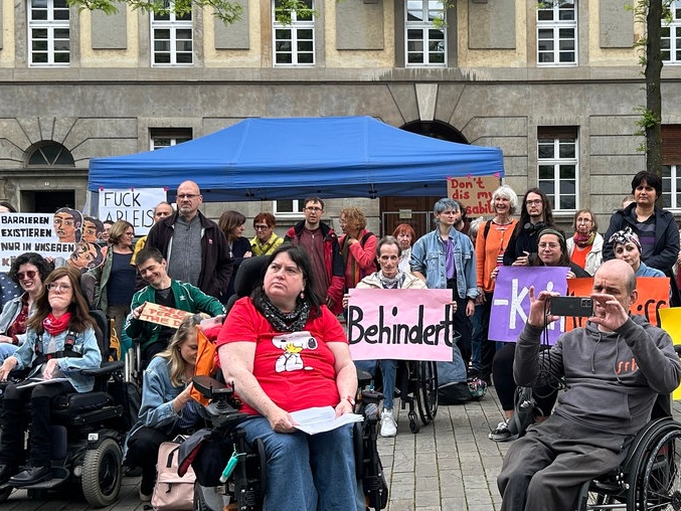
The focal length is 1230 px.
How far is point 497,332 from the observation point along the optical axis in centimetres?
1035

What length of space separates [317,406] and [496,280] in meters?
4.67

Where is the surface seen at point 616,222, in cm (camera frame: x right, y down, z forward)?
(258, -31, 1136)

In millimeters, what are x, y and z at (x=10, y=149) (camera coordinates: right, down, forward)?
(-7349, -2389, 28470)

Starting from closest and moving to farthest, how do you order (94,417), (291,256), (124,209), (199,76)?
(291,256) < (94,417) < (124,209) < (199,76)

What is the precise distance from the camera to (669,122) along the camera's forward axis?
2793cm

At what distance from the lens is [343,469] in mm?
5669

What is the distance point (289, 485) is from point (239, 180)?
32.0 feet

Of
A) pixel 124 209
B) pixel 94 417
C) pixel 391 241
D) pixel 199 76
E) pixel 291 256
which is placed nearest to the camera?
pixel 291 256

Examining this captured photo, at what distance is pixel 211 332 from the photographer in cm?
672

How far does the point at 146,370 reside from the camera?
27.3 feet

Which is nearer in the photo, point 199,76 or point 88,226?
point 88,226

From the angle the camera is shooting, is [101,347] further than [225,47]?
No

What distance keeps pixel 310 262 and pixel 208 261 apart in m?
5.90

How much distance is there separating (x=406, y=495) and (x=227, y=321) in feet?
7.98

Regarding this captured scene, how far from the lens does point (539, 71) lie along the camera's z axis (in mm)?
28134

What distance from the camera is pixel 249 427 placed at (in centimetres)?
580

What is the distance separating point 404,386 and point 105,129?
18723 mm

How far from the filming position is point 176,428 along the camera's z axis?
796cm

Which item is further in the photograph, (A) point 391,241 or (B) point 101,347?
(A) point 391,241

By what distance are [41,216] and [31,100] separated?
16316mm

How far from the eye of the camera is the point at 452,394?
11905 mm

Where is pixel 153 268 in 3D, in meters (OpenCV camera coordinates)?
(-1.35, 0.09, 9.13)
